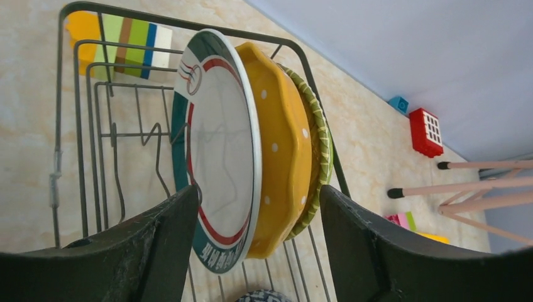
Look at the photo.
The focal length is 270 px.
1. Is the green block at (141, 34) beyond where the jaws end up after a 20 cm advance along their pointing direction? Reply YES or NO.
YES
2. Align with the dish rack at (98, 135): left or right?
Confirmed: left.
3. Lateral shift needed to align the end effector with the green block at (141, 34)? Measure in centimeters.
14.9 cm left, roughly.
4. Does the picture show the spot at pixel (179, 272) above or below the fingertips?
The spot at pixel (179, 272) appears below the fingertips in the picture.
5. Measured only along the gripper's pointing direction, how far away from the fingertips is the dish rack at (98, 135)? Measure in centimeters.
Estimated 12.7 cm.
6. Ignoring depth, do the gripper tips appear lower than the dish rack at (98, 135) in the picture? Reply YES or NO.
YES.
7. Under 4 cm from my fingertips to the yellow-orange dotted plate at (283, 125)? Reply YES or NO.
NO
